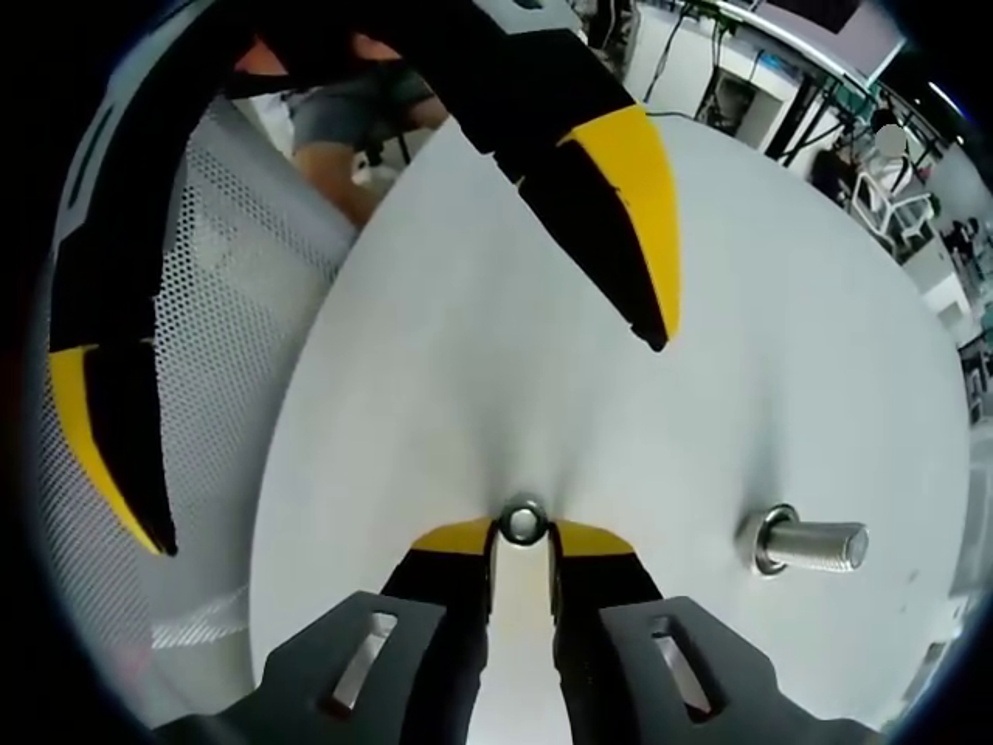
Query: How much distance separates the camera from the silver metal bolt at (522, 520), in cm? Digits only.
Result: 12.2
